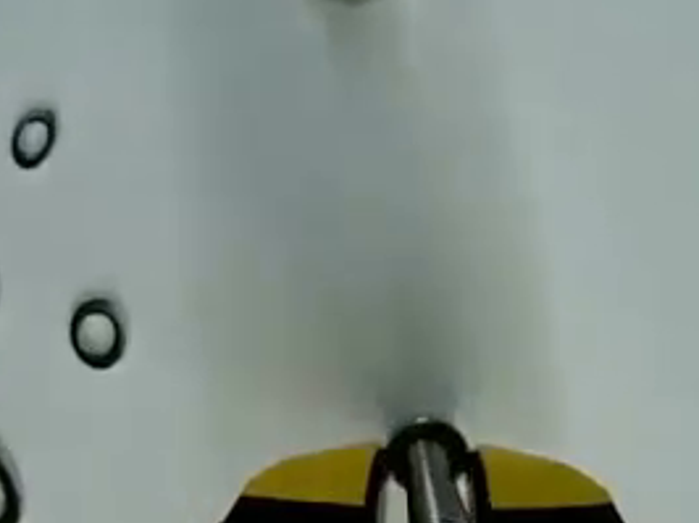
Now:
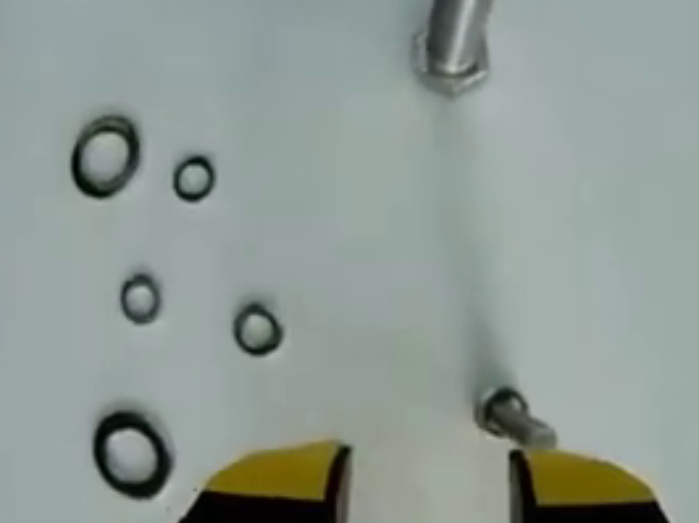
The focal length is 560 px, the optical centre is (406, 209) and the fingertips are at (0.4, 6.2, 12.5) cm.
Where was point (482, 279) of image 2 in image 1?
[387, 241]
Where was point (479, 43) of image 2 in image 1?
out of view
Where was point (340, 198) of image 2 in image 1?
[202, 147]
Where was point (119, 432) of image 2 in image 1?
out of view
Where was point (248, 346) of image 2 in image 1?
[87, 355]
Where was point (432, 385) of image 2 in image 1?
[325, 387]
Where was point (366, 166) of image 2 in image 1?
[238, 102]
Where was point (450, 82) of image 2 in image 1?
out of view
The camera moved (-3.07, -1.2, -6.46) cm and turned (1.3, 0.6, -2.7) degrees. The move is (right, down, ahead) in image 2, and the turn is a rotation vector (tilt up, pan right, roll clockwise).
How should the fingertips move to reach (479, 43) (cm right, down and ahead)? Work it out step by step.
Same point in image 1: out of view, so can't triangulate
Depth: about 19.1 cm
Right of the camera: about 2.6 cm
Down from the camera: about -5.9 cm
Offset = (right, down, depth) - fingertips = (2.6, -5.9, 19.1) - (0.4, 6.2, 12.5) = (2.2, -12.1, 6.6) cm
Would closing now pinch that exact spot? no
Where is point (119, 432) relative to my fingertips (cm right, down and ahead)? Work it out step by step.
Same point in image 1: out of view, so can't triangulate
Depth: about 18.1 cm
Right of the camera: about -10.9 cm
Down from the camera: about 8.5 cm
Offset = (right, down, depth) - fingertips = (-10.9, 8.5, 18.1) - (0.4, 6.2, 12.5) = (-11.3, 2.3, 5.6) cm
Would closing now pinch that exact spot? no
